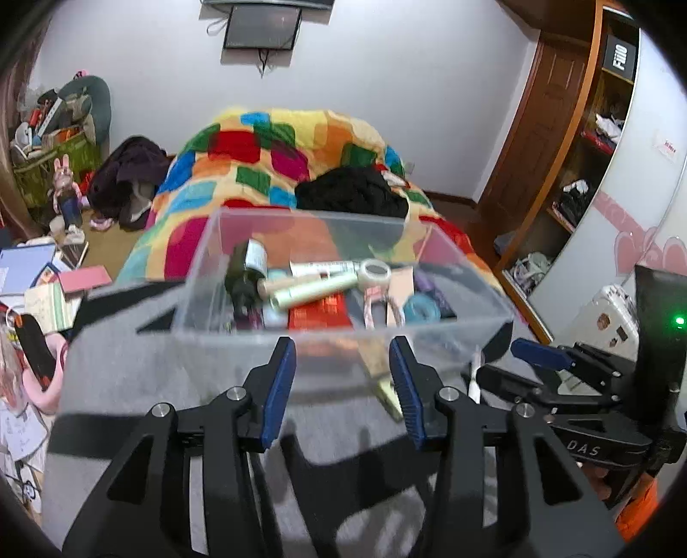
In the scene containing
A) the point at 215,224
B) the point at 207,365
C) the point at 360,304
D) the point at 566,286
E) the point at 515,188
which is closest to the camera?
the point at 207,365

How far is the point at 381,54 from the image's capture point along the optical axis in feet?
4.012

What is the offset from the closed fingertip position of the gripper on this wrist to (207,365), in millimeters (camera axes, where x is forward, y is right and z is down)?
(7, -82, 19)

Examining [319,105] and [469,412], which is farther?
[319,105]

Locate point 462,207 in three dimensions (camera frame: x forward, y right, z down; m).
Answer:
(2.296, 1.136, -0.673)

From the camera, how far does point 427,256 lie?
32.2 cm

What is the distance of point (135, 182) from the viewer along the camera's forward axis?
1.984 ft

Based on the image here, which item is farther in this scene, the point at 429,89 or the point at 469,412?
the point at 429,89

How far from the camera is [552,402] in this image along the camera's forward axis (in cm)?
10.0

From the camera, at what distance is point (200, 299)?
0.551 ft

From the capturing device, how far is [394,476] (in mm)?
142

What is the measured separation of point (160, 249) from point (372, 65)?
1.661 metres

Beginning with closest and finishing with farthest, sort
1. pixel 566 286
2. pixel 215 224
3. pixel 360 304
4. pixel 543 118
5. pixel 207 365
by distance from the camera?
pixel 207 365, pixel 215 224, pixel 360 304, pixel 566 286, pixel 543 118

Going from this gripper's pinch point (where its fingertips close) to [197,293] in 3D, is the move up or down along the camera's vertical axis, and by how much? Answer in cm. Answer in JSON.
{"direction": "up", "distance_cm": 2.3}

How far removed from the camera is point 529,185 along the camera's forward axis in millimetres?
1657

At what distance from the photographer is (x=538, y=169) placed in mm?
1536

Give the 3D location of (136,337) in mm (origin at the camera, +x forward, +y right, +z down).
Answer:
(169, -176, 51)

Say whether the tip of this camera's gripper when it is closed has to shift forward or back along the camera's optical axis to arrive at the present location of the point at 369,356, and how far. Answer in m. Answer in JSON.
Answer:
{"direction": "forward", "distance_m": 0.040}

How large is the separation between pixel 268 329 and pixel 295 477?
0.123 meters

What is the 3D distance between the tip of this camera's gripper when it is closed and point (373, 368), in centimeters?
6.8

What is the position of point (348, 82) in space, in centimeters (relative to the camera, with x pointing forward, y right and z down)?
(133.8, 2.6, -122.8)

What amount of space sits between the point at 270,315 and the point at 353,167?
0.702m

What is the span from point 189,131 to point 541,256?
2351 mm

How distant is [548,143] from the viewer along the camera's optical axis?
4.528ft

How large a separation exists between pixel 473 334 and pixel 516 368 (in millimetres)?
122

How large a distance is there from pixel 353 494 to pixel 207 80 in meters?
1.777

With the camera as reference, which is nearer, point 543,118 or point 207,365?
point 207,365
